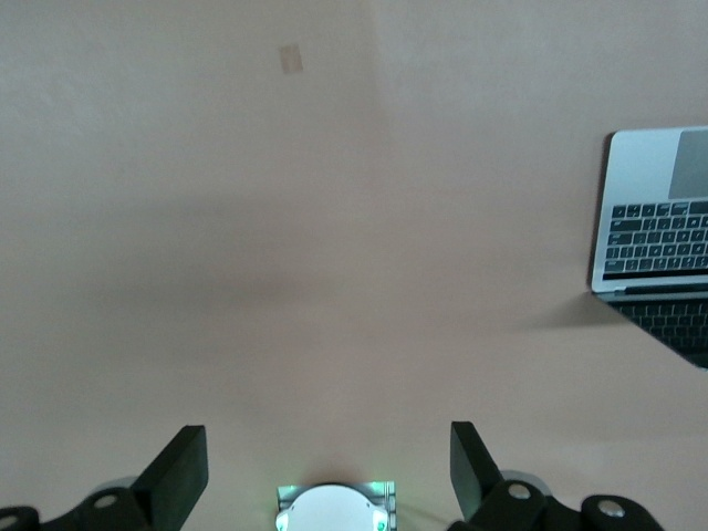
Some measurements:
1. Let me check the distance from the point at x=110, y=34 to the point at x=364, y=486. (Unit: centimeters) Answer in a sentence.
Taking depth into account, the point at x=110, y=34 and the point at x=364, y=486 are 71.7 cm apart.
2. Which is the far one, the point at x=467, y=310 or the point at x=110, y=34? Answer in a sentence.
Between the point at x=467, y=310 and the point at x=110, y=34, the one lying at greater depth is the point at x=467, y=310.
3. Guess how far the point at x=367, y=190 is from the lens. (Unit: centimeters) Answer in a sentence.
The point at x=367, y=190 has a depth from the camera of 53.8 cm.
